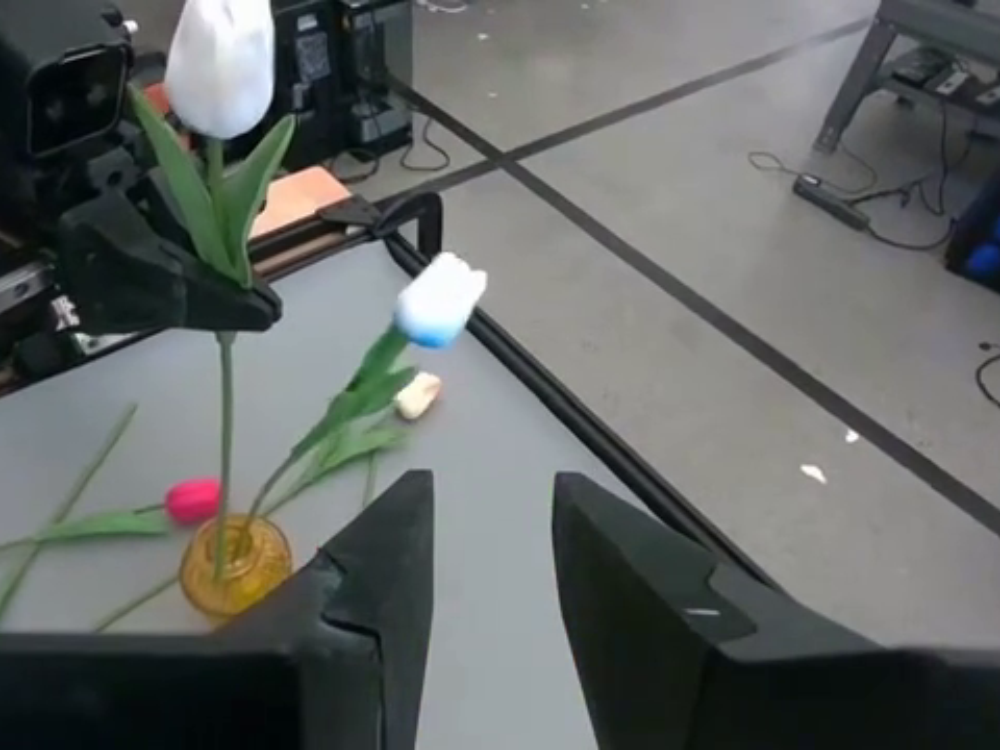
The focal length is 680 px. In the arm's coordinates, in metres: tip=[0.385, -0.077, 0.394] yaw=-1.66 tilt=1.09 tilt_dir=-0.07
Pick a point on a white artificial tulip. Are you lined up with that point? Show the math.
White artificial tulip: pixel (219, 69)
Where the gripper would land, going straight down: below the picture
Error right in the picture: about -0.073 m
Error up in the picture: about 0.138 m
Picture right, in the arm's axes = (cos(yaw), sin(yaw)) = (cos(-1.66), sin(-1.66)) = (-0.089, -0.996)
Picture up, in the arm's axes = (-sin(yaw), cos(yaw)) = (0.996, -0.089)
Move = error right * picture right + error up * picture up = -0.073 * (-0.089, -0.996) + 0.138 * (0.996, -0.089) = (0.144, 0.060) m
Goal = tip + move = (0.385, -0.077) + (0.144, 0.060) = (0.529, -0.017) m
Distance to move = sqrt(0.144^2 + 0.060^2) = 0.156 m
Lined up (within 0.02 m)? 0.156 >= 0.02, so no
